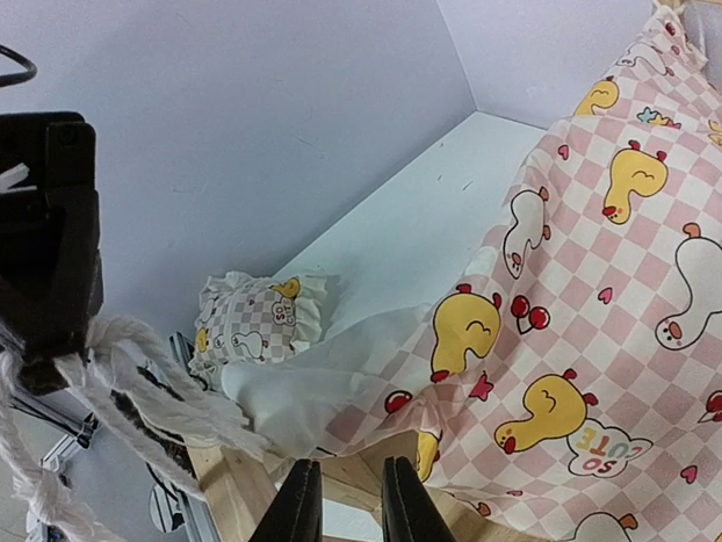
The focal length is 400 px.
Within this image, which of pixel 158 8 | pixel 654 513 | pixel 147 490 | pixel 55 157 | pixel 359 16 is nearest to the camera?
pixel 55 157

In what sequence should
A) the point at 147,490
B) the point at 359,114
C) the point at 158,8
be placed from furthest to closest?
1. the point at 359,114
2. the point at 147,490
3. the point at 158,8

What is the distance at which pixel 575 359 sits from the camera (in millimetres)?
189

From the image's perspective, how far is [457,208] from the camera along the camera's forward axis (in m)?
0.601

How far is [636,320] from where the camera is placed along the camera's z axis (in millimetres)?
168

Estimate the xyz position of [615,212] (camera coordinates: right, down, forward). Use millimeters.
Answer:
(141, -32, 189)

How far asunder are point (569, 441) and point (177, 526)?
1.685 ft

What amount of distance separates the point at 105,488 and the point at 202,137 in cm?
61.5

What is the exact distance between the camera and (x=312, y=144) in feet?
2.103

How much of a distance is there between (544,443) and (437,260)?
394mm

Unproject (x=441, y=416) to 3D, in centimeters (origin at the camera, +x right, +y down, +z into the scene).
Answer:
(4.2, 7.6, 19.7)

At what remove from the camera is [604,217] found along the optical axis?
0.194 metres

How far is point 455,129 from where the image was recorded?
745 mm

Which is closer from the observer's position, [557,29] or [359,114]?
[557,29]

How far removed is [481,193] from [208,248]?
0.451 meters

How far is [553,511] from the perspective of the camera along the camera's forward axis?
17.0cm

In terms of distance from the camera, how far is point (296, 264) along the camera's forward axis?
0.691 m

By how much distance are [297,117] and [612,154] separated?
510 mm

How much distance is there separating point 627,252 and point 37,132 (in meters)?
0.271

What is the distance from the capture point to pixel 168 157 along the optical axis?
0.530m

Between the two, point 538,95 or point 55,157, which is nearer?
point 55,157

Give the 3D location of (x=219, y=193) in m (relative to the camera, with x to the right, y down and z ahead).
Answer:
(-0.223, -0.123, 0.598)
